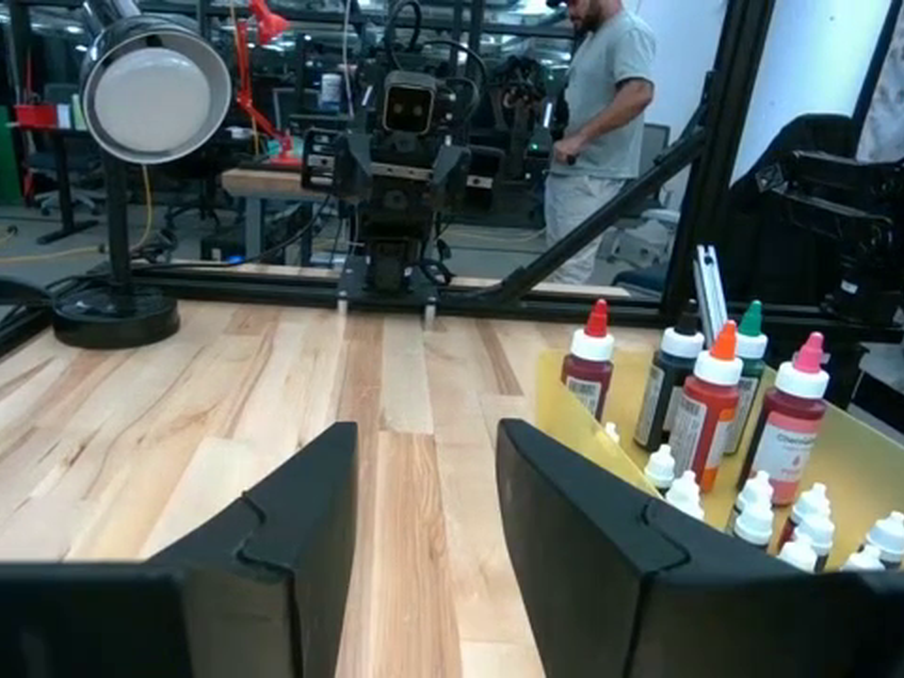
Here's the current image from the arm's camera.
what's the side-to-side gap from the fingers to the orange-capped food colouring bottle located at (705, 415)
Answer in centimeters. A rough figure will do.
21 to the right
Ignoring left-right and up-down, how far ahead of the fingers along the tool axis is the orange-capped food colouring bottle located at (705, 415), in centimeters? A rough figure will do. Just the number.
27
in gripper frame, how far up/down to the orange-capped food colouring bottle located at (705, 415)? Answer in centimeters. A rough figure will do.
13 down
